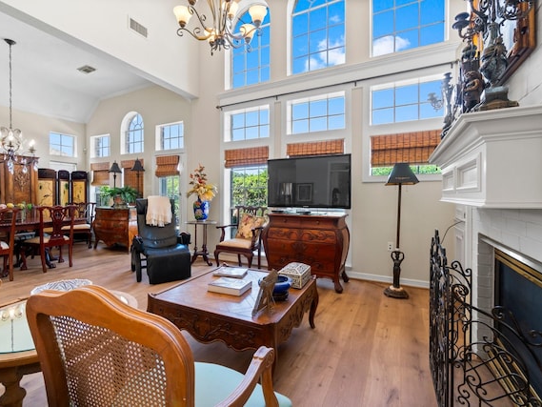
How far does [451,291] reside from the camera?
1.22m

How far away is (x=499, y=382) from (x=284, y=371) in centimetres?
131

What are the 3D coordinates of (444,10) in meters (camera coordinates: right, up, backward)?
(2.18, 2.44, -3.37)

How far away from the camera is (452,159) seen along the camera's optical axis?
1768 millimetres

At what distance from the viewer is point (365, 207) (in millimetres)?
3700

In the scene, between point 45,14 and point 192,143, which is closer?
point 45,14

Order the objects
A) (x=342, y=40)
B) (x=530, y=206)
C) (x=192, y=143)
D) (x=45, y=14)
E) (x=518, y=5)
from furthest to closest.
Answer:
(x=192, y=143), (x=342, y=40), (x=45, y=14), (x=518, y=5), (x=530, y=206)

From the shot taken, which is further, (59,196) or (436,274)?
(59,196)

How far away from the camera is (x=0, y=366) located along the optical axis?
3.14 feet

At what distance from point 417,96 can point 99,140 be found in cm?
708

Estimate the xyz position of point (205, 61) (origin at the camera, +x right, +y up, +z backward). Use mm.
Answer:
(-1226, 2635, -4866)

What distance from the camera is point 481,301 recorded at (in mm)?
1833

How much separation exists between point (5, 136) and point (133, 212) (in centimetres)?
234

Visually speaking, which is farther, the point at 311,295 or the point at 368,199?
the point at 368,199

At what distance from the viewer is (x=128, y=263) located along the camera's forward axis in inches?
176

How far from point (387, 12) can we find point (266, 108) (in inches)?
83.3

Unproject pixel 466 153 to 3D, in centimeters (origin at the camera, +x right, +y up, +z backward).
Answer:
(105, 27, -144)

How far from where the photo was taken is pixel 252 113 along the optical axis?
182 inches

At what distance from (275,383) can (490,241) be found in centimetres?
163

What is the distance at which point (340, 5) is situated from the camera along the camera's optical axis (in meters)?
3.92

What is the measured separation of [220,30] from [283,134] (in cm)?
179

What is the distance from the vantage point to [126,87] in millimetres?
5928

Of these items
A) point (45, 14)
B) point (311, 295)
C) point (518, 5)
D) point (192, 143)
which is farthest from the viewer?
point (192, 143)
